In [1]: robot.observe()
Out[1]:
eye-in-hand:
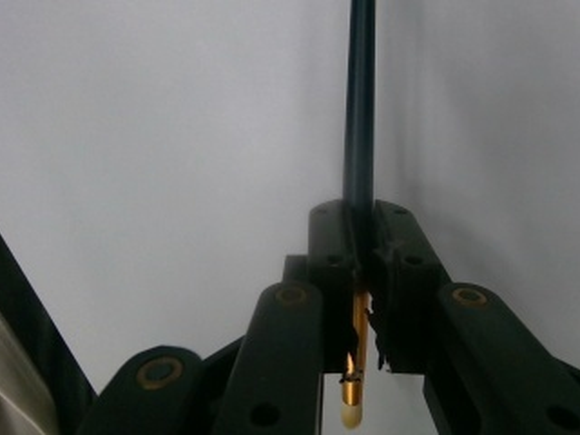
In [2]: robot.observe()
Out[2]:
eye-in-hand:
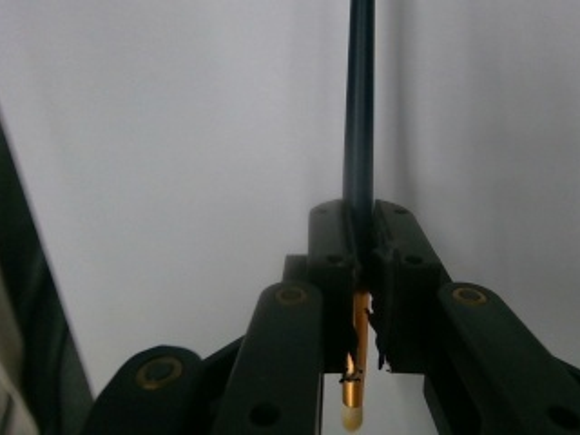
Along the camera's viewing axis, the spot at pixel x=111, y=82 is 158 millimeters out.
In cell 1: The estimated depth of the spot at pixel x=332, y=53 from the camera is 133 millimeters.
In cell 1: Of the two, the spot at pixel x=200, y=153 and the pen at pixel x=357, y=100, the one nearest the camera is the pen at pixel x=357, y=100.
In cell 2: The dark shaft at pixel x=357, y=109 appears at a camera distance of 92 millimeters.
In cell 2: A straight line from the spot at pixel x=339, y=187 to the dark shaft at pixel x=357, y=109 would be 56 millimeters long.
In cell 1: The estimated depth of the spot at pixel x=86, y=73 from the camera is 152 millimeters.
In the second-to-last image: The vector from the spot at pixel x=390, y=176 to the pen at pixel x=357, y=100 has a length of 47 millimeters.
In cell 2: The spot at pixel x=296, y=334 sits 61 millimeters from the camera.
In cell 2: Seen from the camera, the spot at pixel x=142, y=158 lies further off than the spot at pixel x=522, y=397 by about 113 millimeters.
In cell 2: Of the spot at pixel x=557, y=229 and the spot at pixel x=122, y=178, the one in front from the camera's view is the spot at pixel x=557, y=229.
